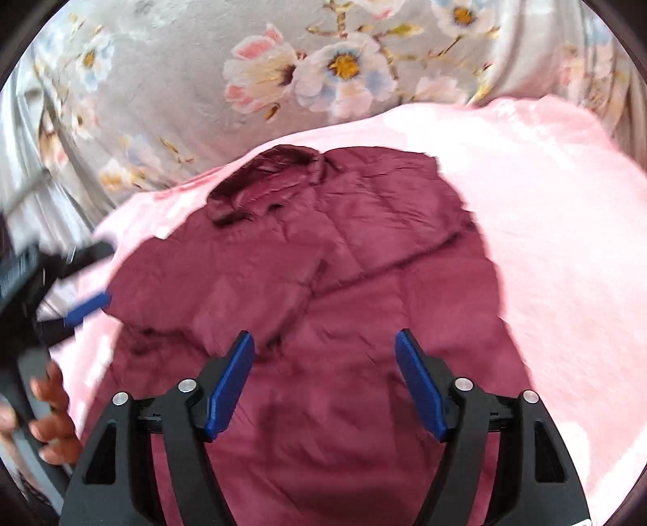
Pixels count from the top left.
farther item, the dark red padded jacket @ <344, 283> vs the spot at pixel <491, 283> - The dark red padded jacket @ <344, 283>.
farther object (the spot at pixel <234, 187> | the spot at pixel <408, 404>) - The spot at pixel <234, 187>.
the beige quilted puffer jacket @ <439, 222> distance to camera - Not found.
the spot at pixel <254, 236> camera range - 33.7 cm.
